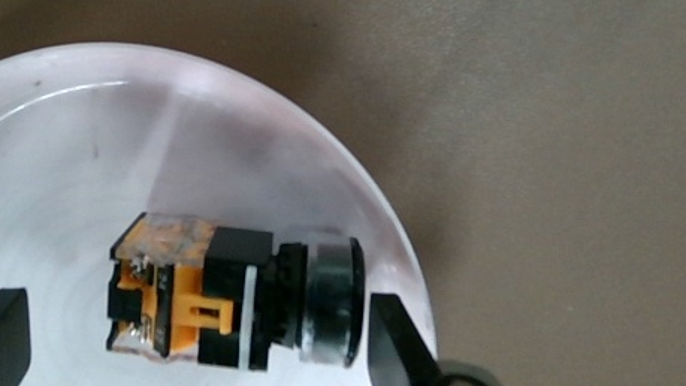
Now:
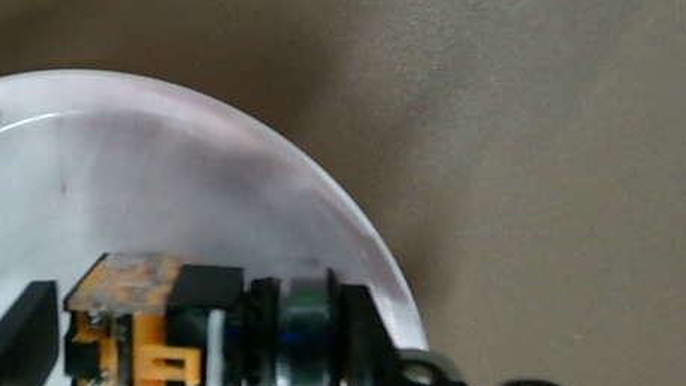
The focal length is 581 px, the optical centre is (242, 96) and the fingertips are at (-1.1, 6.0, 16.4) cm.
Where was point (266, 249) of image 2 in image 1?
[290, 216]
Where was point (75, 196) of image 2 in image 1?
[109, 162]
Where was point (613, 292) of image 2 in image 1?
[605, 268]
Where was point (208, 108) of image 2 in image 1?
[236, 83]
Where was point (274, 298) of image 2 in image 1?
[302, 261]
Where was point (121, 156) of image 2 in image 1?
[153, 125]
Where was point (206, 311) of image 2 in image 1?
[242, 266]
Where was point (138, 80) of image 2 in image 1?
[170, 54]
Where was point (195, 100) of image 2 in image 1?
[223, 75]
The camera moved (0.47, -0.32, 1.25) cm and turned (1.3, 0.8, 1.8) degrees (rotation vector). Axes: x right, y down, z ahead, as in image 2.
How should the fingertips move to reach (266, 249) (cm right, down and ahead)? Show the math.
Match in image 1: (290, 216)
Lens distortion: small
Corrected for the turn = (290, 216) rotated by (-1.3, -0.8, -1.8) degrees = (286, 228)
Parallax in y = 228 - 249 = -21 px
Pixels from centre = 228 - 96 = 132 px
Depth = (focal length × move down - pixels from centre × move ahead) / parallax = (581 × (-0.32) - 132 × 1.25) / (-21) = (-185.92 - 165) / (-21) = -350.92 / (-21) = 16.7 cm
Right of the camera = (x - centre x) × depth / focal length = (266 - 242) × 16.7 / 581 = 0.7 cm
Down from the camera = (y - centre y) × depth / focal length = (249 - 96) × 16.7 / 581 = 4.4 cm
From the fingertips = (right, down, depth) - fingertips = (0.7, 4.4, 16.7) - (-1.1, 6.0, 16.4) = (1.8, -1.6, 0.3) cm
Between the fingers? maybe
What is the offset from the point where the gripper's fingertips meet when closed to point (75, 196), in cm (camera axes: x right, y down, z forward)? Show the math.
Match in image 1: (109, 162)
Lens distortion: small
Corrected for the turn = (109, 162) rotated by (-1.3, -0.8, -1.8) degrees = (102, 180)
Parallax in x = 102 - 75 = 27 px
Pixels from centre = 102 - 242 = -140 px
Depth = (focal length × move right - pixels from centre × move ahead) / parallax = (581 × 0.47 - (-140) × 1.25) / 27 = (273.07 - (-175)) / 27 = 448.07 / 27 = 16.6 cm
Right of the camera = (x - centre x) × depth / focal length = (75 - 242) × 16.6 / 581 = -4.8 cm
Down from the camera = (y - centre y) × depth / focal length = (196 - 96) × 16.6 / 581 = 2.9 cm
From the fingertips = (right, down, depth) - fingertips = (-4.8, 2.9, 16.6) - (-1.1, 6.0, 16.4) = (-3.7, -3.1, 0.2) cm
Between the fingers? no
